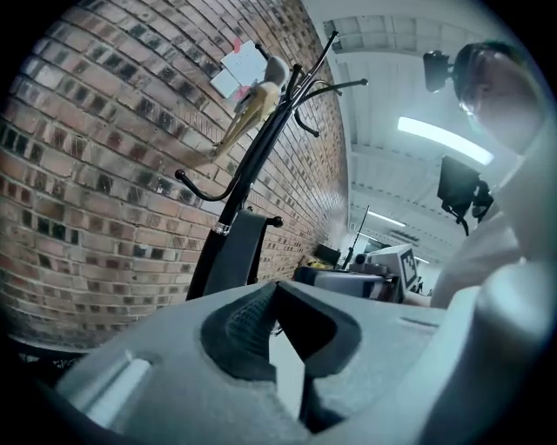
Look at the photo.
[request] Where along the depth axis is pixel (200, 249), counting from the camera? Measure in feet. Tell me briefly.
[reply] Pixel (200, 249) sits 1.7 feet from the camera.
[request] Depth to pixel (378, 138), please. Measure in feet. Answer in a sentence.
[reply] The distance from the camera to pixel (378, 138) comes out to 5.2 feet.
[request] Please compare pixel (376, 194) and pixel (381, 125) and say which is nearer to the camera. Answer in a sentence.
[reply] From the camera's viewpoint, the closer of pixel (376, 194) and pixel (381, 125) is pixel (381, 125).
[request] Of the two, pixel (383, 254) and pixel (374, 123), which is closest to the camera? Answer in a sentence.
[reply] Measured from the camera, the closer of pixel (383, 254) and pixel (374, 123) is pixel (383, 254).
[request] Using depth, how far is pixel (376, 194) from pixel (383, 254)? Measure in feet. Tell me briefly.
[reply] The distance from pixel (376, 194) to pixel (383, 254) is 12.2 feet.
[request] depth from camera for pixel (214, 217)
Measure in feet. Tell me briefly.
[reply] Measured from the camera, pixel (214, 217) is 1.7 feet away.
